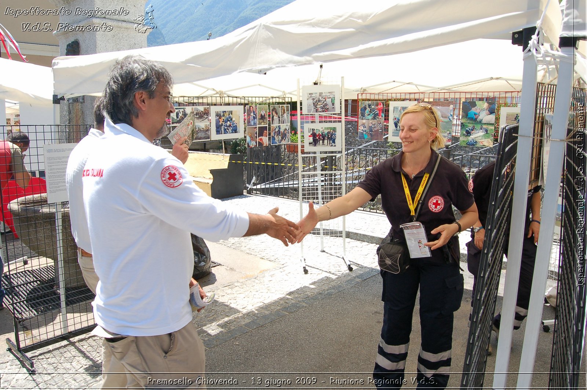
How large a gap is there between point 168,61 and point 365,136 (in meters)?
4.64

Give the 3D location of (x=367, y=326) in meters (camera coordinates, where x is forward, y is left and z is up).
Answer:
(4.08, -0.74, -1.32)

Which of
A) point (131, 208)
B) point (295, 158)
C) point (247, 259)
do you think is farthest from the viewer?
point (295, 158)

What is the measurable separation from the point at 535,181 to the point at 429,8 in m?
1.19

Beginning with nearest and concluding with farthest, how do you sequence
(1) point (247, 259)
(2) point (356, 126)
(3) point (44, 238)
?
(3) point (44, 238), (1) point (247, 259), (2) point (356, 126)

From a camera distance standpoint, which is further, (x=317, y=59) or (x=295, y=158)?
(x=295, y=158)

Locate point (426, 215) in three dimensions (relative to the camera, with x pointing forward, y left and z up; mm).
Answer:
(2629, -862, -134)

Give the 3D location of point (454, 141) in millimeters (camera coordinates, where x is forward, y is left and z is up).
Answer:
(13750, -5440, 1822)

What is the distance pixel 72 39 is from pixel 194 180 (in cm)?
483

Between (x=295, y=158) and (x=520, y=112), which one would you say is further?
(x=295, y=158)

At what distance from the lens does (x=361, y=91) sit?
7.88m

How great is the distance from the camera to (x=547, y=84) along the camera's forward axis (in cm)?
220

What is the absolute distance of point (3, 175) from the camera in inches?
195

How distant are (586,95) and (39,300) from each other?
4623 millimetres

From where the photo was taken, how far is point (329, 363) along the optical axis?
3.42 m

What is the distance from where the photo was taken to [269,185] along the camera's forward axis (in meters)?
11.3

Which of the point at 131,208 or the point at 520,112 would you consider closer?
the point at 131,208

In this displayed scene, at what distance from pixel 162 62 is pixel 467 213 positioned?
8.98ft

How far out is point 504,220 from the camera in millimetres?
2018

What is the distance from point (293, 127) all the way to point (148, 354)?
12.7 meters

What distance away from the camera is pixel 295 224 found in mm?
2385

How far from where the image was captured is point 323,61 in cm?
286

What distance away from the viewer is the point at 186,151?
2996 millimetres
